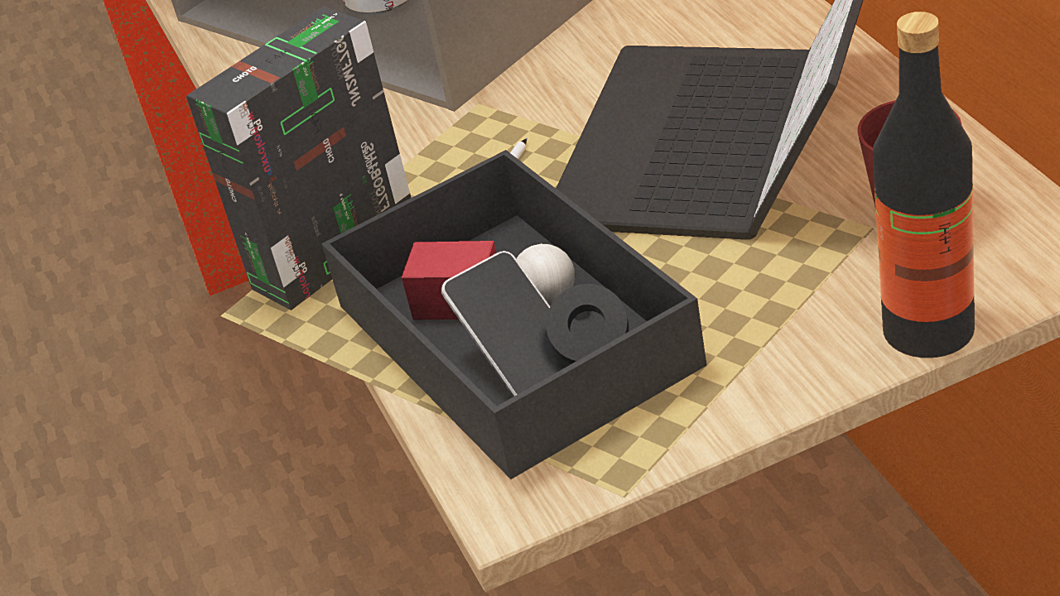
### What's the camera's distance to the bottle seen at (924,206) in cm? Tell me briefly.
Its depth is about 140 cm.

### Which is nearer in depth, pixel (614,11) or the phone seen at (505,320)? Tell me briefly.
It's the phone seen at (505,320).

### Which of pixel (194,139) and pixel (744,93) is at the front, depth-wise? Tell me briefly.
Pixel (744,93) is nearer the lens.

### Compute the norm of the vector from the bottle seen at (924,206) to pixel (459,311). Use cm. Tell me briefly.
I get 40 cm.

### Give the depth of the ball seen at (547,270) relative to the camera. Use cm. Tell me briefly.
About 159 cm from the camera.

